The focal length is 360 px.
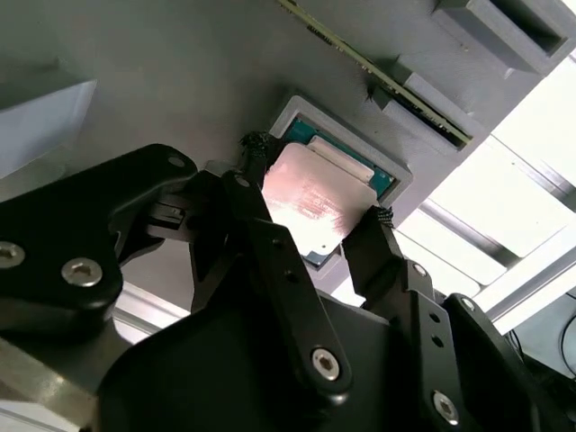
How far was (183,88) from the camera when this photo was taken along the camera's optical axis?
0.457 feet

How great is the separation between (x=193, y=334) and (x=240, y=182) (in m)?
0.056

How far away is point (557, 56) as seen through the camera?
4.14 inches

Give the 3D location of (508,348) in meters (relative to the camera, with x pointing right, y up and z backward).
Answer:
(0.061, -0.037, -0.097)

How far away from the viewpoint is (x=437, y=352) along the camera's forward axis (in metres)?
0.080

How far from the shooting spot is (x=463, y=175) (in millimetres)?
158

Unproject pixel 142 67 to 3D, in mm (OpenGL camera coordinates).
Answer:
(-55, 57, -136)

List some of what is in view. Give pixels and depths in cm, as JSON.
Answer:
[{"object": "cpu", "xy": [310, 202], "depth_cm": 14.3}]

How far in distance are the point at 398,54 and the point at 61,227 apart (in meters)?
0.120

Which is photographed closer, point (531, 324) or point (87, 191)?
point (87, 191)

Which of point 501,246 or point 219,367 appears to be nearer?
point 219,367

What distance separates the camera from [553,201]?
16.3 centimetres

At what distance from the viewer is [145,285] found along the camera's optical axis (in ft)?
0.637

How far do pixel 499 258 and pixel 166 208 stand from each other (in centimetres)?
16.8

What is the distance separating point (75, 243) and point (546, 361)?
1.606m

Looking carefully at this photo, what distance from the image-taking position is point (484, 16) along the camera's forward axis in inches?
3.99

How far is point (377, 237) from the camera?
0.134 metres

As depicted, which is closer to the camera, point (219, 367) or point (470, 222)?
point (219, 367)
